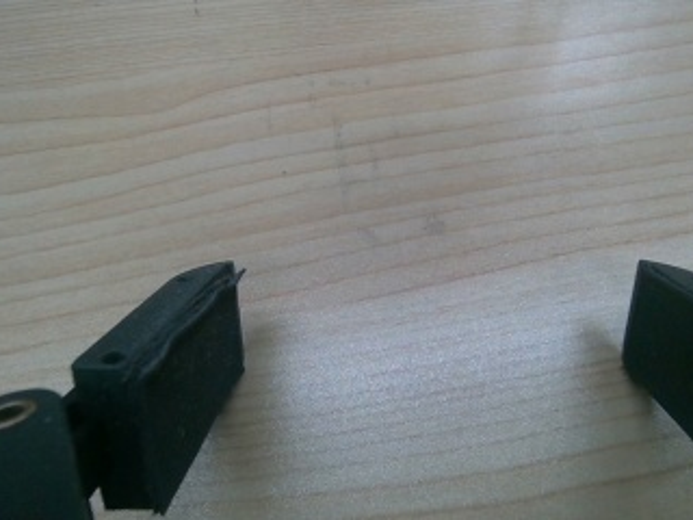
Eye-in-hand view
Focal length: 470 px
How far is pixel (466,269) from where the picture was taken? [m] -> Around 0.115m.
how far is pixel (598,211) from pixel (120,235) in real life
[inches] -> Around 5.0in.
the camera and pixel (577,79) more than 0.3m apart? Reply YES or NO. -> NO.
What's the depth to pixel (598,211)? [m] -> Around 0.119m.
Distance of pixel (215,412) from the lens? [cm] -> Around 8.4cm.
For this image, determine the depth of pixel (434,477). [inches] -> Around 3.7in.
